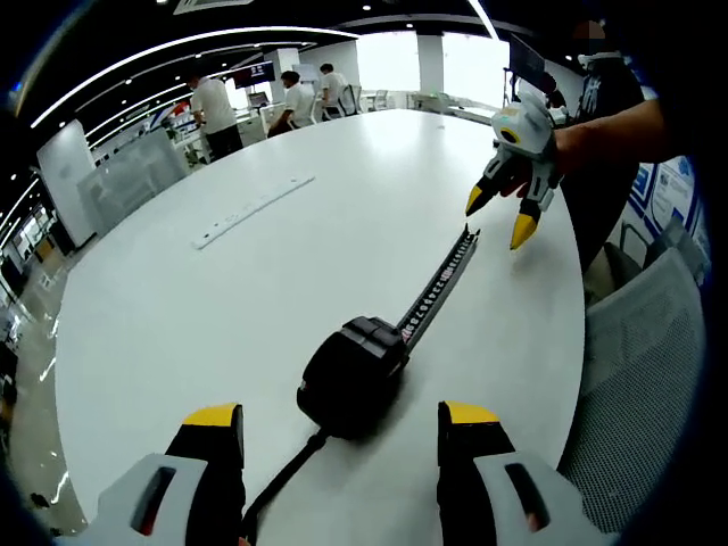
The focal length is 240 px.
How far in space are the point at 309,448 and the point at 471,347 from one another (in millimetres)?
174

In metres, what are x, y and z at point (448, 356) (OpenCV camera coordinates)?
(0.092, 0.065, 0.209)

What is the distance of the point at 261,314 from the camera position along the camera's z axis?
10.08 inches

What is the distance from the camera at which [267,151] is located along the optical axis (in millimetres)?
726

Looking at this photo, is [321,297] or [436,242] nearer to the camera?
[321,297]

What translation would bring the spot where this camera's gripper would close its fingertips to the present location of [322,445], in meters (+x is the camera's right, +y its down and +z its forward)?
(-0.026, 0.068, 0.048)

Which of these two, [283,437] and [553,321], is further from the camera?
[553,321]

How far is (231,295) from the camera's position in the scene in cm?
27.9

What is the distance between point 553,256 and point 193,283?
562 millimetres

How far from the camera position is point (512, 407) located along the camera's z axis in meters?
0.164

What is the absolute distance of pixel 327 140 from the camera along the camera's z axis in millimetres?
743

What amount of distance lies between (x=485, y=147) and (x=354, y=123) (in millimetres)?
618

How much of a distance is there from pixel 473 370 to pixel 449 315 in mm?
65

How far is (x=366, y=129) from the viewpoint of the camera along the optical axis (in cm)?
85.3

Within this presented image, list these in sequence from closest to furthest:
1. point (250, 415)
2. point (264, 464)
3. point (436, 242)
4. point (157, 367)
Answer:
point (264, 464), point (250, 415), point (157, 367), point (436, 242)

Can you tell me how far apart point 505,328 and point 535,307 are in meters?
0.063

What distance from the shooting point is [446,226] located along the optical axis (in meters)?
0.345

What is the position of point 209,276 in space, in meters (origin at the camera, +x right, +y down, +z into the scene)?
(-0.201, -0.016, 0.304)

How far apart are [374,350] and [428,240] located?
0.234 metres

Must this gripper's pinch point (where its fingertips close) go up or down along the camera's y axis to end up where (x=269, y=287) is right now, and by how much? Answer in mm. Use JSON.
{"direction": "up", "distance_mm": 59}

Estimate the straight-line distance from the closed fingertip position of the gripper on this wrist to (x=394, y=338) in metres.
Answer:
0.050

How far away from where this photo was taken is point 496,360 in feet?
0.653

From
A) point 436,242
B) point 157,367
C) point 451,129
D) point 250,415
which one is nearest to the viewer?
point 250,415

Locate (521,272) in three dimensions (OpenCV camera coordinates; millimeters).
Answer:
(235, -21, 273)

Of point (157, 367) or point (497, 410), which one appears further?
point (157, 367)

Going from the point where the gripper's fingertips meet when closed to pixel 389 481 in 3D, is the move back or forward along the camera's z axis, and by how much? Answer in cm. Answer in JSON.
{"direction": "forward", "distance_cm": 2.5}

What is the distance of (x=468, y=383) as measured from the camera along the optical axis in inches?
7.40
